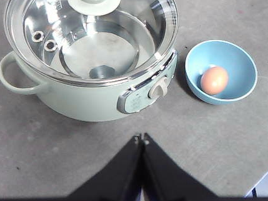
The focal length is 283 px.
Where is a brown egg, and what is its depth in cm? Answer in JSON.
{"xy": [214, 80], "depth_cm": 47.3}
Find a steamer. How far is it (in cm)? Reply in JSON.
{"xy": [94, 42], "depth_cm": 50.9}
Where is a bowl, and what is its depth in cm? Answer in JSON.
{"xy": [243, 64], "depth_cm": 48.6}
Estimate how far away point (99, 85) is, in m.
0.36
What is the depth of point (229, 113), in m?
0.50
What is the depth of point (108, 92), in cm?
36.7
